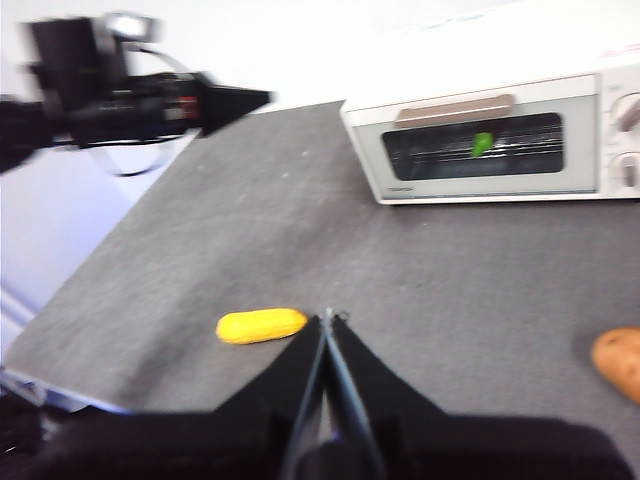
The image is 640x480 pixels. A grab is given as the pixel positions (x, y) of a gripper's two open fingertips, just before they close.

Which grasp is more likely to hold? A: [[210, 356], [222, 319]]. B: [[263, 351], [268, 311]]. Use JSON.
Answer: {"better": "B", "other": "misses"}

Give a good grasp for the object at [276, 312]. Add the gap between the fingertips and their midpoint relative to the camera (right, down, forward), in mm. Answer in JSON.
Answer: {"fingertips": [[240, 361], [260, 308]], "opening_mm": 86, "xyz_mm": [-110, 136, 646]}

